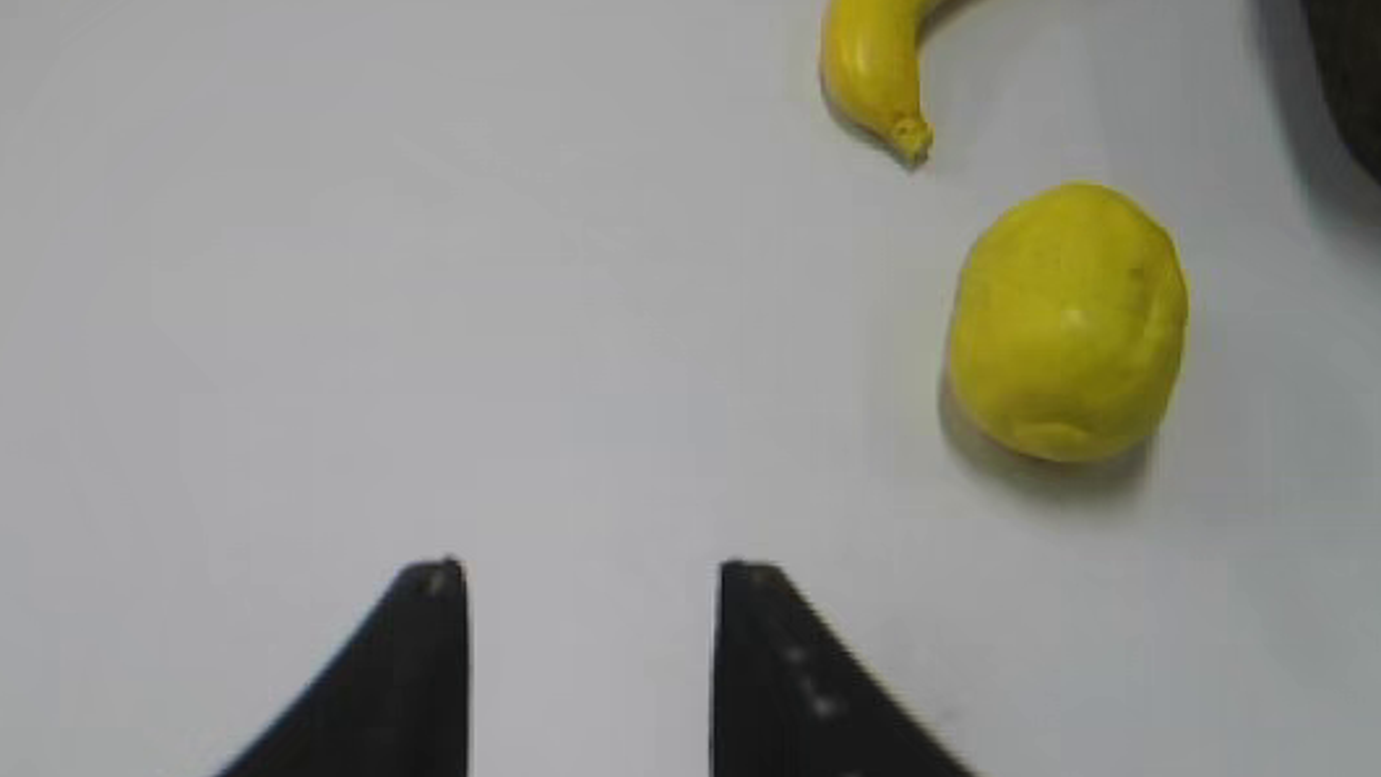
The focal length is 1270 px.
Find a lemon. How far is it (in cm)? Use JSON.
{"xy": [1067, 337], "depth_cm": 35.3}
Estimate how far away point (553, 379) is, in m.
0.425
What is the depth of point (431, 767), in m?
0.097
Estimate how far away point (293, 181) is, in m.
0.489
